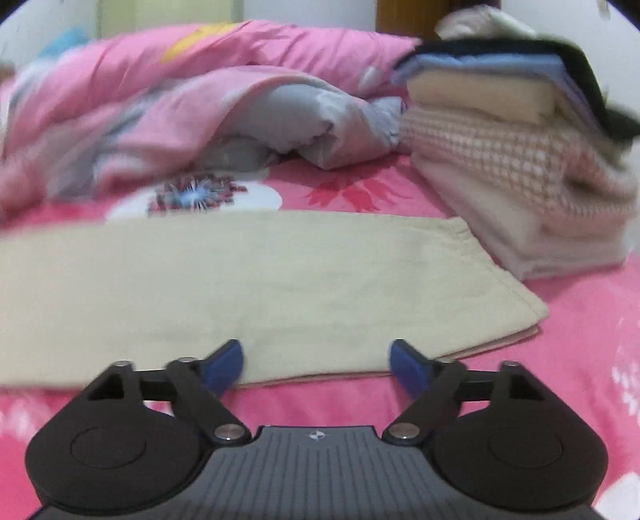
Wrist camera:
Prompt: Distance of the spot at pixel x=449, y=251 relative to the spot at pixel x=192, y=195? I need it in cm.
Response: about 30.8 centimetres

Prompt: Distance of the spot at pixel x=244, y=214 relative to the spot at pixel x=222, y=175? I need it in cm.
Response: about 16.2 centimetres

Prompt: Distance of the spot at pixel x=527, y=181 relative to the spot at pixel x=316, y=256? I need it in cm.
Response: about 18.6 centimetres

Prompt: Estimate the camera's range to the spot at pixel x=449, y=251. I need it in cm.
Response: about 24.4 centimetres

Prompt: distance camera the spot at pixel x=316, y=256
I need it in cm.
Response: about 22.8 centimetres

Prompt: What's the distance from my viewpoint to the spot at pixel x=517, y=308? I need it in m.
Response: about 0.179 metres

